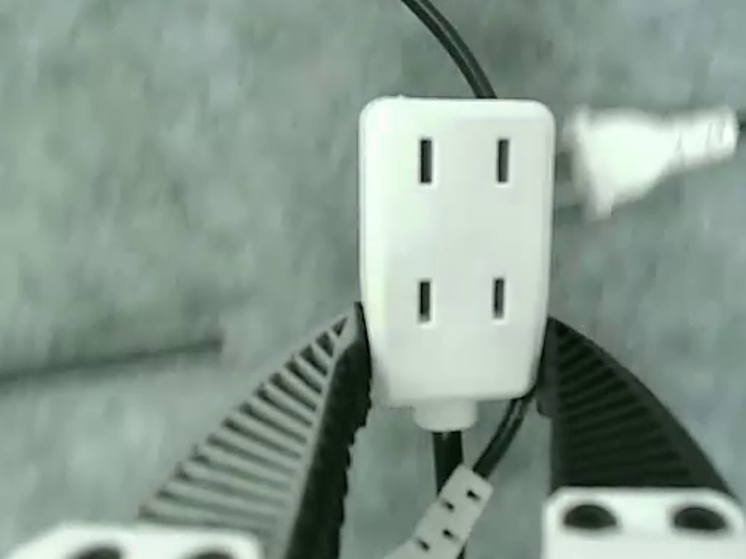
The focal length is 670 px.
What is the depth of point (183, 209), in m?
0.153
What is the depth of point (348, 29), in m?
0.162
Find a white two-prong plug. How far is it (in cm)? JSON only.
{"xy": [652, 144], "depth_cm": 16.0}
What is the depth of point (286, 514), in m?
0.077
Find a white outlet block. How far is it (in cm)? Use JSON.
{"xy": [456, 266], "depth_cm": 11.0}
